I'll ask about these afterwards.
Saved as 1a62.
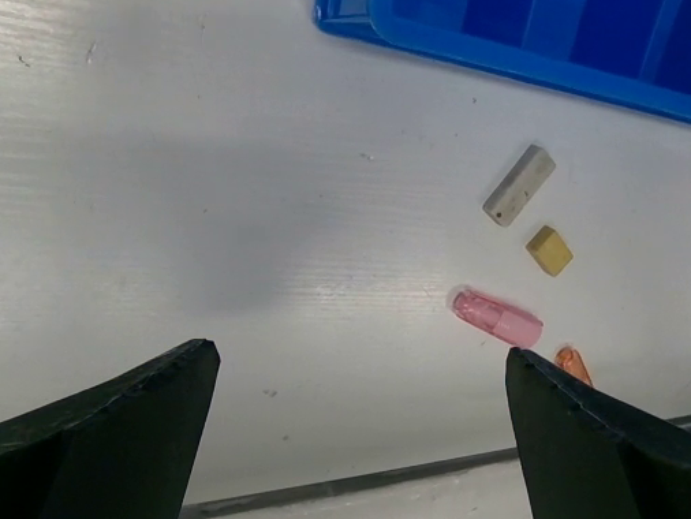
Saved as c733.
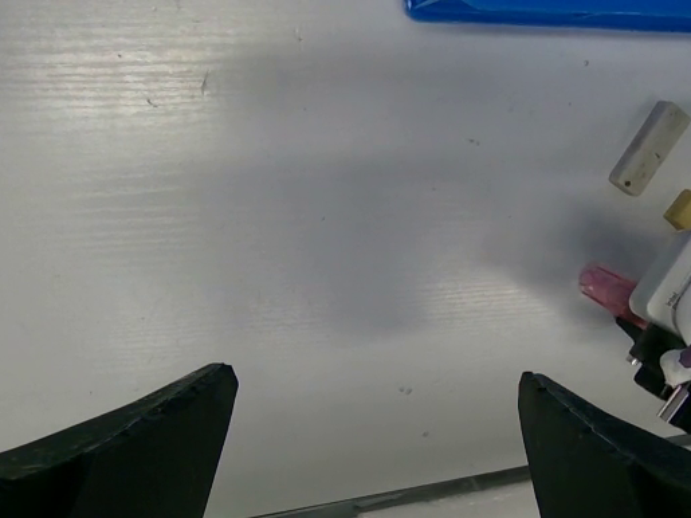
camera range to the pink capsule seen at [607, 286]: 34.6 cm
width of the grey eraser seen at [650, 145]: 2.3 cm
